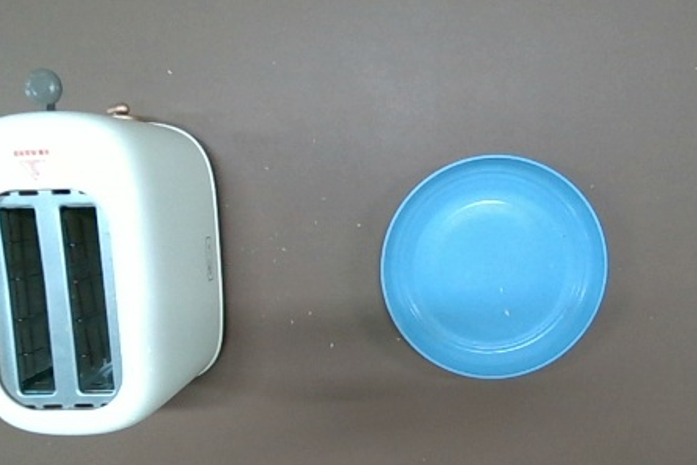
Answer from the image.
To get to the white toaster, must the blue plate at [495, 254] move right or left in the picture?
left
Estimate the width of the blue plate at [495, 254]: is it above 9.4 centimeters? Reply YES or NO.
YES
